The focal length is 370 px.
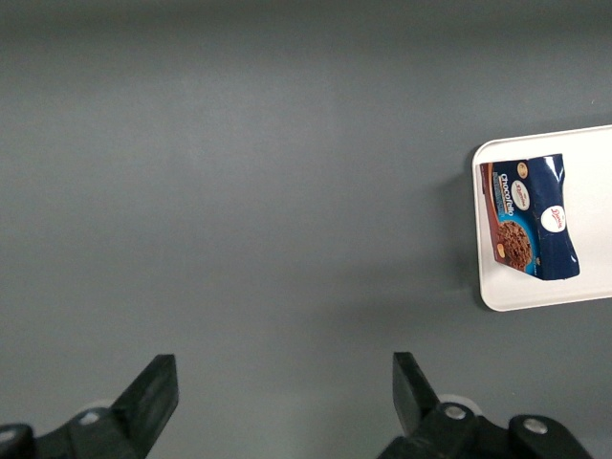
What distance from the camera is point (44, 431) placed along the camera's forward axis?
417mm

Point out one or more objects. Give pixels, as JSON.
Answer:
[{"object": "cookie box", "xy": [532, 218]}, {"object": "tray", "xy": [536, 291]}]

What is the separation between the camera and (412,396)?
0.378ft

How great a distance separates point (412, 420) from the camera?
0.378 ft

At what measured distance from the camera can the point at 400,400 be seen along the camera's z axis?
0.441ft

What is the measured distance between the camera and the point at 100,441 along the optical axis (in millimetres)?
90

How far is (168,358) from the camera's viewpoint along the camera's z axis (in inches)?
5.58
